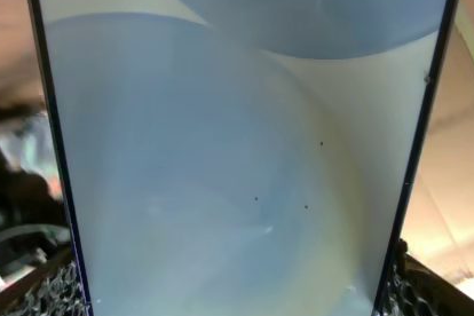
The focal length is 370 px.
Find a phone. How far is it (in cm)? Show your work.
Location: (242, 45)
Opposite edges: (53, 136), (423, 136)
Size in pixels = 423 - 53 = 370 px
Real size ≈ 7.4 cm
Distance = focal length * real size / size in pixels = 370 * 7.4 / 370 = 7.4 cm
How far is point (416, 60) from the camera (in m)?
0.068
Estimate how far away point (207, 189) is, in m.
0.079
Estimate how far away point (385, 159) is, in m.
0.076
